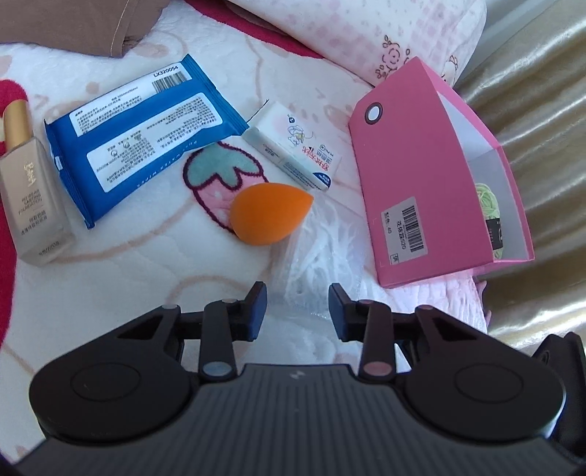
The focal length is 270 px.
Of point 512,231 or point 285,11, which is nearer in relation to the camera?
point 285,11

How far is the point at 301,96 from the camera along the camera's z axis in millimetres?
261

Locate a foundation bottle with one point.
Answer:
(29,198)

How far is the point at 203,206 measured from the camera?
174mm

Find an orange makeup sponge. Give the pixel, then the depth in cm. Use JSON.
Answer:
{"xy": [271, 214], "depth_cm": 16.6}

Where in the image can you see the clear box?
[322,256]

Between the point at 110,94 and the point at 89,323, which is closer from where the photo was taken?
the point at 89,323

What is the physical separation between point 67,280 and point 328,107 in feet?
0.941

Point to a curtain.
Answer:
(542,110)

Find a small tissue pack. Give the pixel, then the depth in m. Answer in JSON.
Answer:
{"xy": [293, 150], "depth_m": 0.208}

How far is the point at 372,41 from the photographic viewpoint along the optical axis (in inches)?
11.71

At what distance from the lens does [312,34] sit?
10.47 inches

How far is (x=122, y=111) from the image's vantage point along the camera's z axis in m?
0.143

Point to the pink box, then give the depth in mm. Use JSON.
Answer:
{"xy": [421, 183], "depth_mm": 206}

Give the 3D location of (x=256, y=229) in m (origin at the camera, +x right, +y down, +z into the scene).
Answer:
(-0.024, 0.002, 0.167)

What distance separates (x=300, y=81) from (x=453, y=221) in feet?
0.689

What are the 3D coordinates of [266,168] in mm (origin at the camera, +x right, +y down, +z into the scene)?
(-23, -45, 212)

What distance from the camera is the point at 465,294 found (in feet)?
1.089

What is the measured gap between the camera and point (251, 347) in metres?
0.158

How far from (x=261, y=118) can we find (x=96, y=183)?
130 mm

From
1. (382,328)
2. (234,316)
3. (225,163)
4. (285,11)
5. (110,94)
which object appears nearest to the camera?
(382,328)

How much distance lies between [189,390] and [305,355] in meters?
0.138

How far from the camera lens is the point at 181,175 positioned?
6.78 inches
